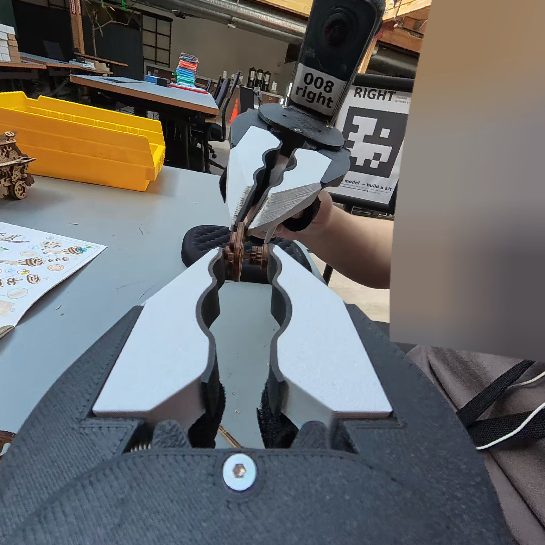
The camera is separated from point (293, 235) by 31 centimeters.
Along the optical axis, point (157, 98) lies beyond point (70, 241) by 113 centimeters.
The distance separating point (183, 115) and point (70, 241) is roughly 161 centimeters.
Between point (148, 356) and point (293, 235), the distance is 25 centimeters.
